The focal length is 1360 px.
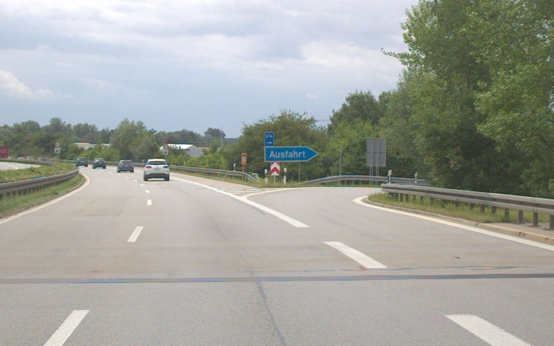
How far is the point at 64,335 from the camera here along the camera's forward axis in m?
12.2

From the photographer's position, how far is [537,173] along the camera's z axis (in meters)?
46.4

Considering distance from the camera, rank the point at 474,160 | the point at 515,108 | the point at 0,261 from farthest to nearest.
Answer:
1. the point at 474,160
2. the point at 515,108
3. the point at 0,261

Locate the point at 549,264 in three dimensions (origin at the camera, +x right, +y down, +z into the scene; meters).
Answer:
(3.99, 1.33, 20.15)

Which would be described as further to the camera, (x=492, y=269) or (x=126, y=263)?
(x=126, y=263)

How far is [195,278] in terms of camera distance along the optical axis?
18.4m

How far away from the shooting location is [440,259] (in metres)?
21.4

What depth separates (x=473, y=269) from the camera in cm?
1948

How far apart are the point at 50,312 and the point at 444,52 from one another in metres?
35.5

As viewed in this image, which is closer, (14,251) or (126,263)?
(126,263)

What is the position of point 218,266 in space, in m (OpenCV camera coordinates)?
(-0.89, 1.41, 20.67)

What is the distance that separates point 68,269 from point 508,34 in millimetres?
32489

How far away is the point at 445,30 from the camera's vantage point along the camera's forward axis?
49879 mm

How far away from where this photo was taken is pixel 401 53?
4893cm

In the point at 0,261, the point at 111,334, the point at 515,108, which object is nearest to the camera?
the point at 111,334

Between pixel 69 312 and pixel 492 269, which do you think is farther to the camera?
pixel 492 269

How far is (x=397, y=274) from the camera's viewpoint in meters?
18.8

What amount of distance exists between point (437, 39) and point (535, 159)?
542 cm

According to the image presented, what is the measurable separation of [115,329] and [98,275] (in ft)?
20.2

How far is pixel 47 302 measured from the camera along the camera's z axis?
1538 centimetres

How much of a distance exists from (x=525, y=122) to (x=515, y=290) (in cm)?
2247

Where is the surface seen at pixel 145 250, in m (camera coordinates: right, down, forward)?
(-2.31, 1.36, 23.90)

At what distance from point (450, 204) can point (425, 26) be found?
13419 millimetres
